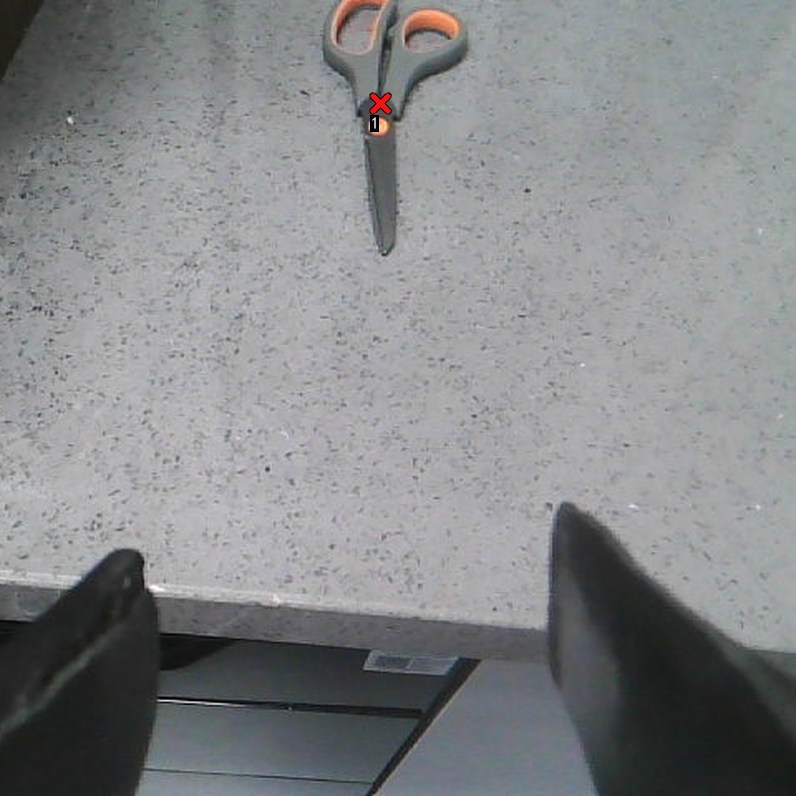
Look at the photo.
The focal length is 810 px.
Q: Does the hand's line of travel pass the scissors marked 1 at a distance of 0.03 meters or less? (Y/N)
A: N
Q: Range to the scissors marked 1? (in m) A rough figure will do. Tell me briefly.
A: The estimated depth of the scissors marked 1 from the camera is 0.41 meters.
